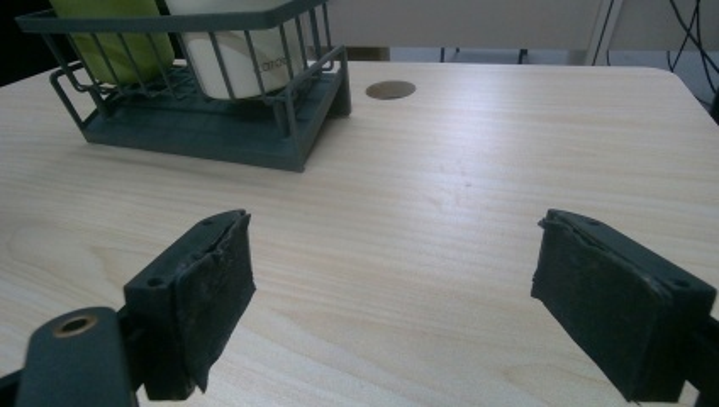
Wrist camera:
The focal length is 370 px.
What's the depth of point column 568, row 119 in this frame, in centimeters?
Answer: 29.0 cm
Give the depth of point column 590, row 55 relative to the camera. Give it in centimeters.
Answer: 130.3 cm
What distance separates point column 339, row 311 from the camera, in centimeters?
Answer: 16.8 cm
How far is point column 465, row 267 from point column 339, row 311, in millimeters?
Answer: 65 mm
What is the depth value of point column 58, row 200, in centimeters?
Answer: 26.2 cm
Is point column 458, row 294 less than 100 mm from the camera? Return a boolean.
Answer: false
